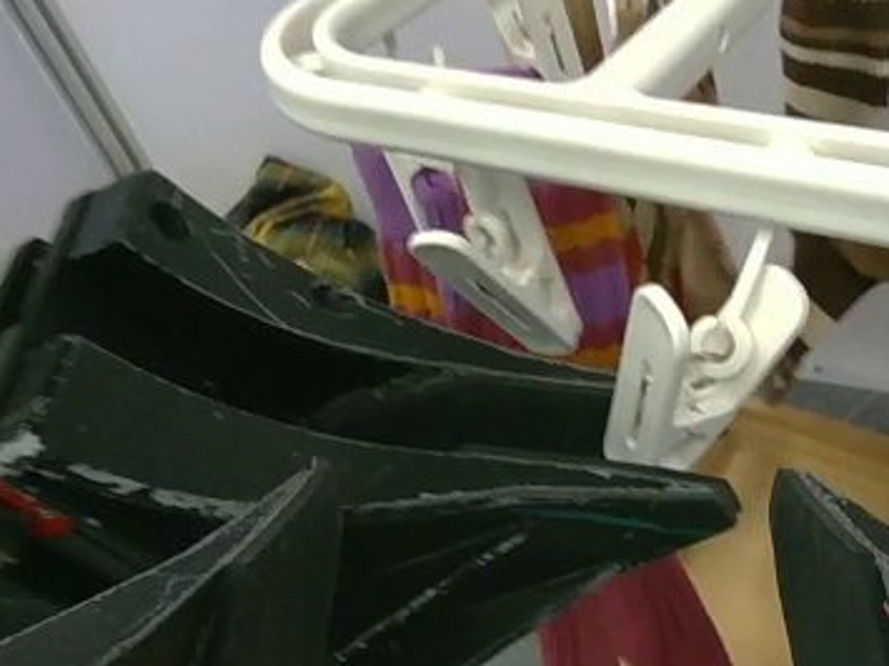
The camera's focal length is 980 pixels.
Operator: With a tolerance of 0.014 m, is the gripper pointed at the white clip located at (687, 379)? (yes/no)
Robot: No
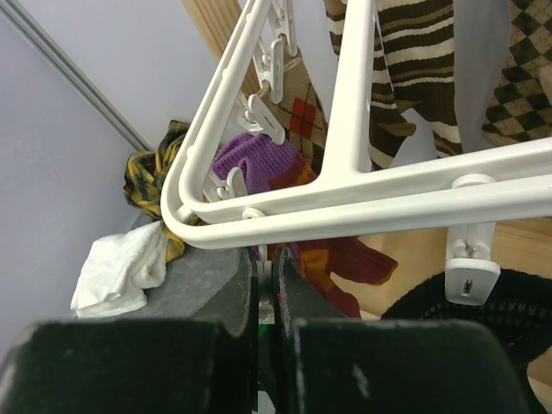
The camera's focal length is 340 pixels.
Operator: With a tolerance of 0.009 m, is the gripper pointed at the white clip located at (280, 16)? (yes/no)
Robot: No
